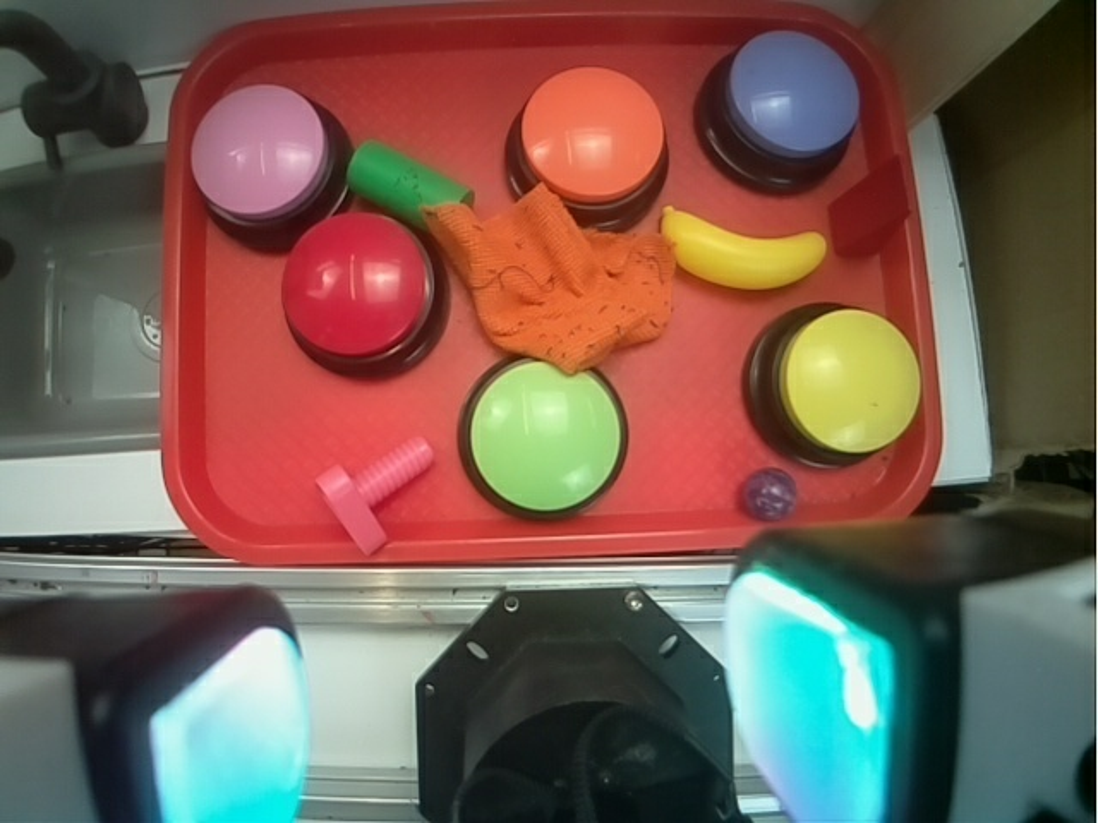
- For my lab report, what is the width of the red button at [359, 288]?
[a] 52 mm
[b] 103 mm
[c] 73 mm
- c
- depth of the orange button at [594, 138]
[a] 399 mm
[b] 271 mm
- b
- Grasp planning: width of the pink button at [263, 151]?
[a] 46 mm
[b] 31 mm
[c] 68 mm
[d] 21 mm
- c
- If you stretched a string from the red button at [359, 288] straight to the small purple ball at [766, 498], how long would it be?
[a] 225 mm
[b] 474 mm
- a
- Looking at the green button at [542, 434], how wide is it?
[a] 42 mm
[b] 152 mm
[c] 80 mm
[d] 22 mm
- c
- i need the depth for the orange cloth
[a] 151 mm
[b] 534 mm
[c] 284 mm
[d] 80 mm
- c
